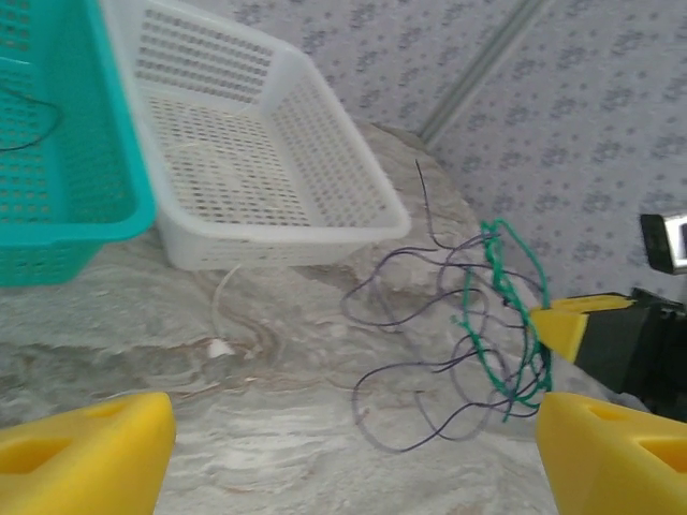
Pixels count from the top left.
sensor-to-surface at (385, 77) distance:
79.2 centimetres
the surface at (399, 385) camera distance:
44.7 centimetres
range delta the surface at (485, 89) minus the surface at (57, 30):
44.8 centimetres
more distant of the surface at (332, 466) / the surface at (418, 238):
The surface at (418, 238)
